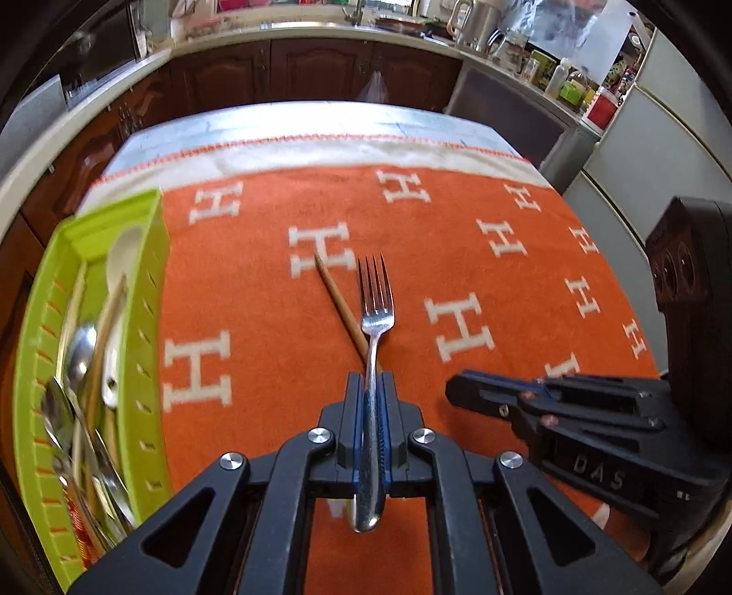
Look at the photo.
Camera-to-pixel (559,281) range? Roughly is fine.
24 cm, roughly.
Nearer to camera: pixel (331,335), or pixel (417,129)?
Pixel (331,335) is nearer.
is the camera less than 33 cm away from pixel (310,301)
Yep.
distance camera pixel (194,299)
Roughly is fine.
About 16 cm.
